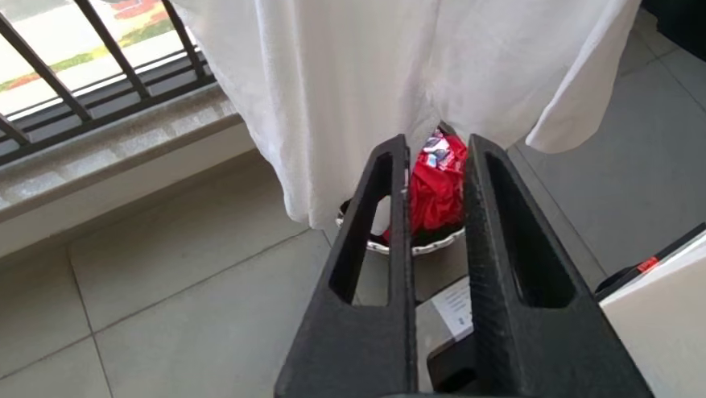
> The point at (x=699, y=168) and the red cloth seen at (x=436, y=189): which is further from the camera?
The point at (x=699, y=168).
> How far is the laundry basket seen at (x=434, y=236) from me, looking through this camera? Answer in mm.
1098 millimeters.
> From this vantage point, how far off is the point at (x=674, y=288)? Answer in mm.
316 millimeters.
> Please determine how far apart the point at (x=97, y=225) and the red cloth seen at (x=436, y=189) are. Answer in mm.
931 millimeters.
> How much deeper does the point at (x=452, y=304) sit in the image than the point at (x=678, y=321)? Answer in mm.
784 millimeters.
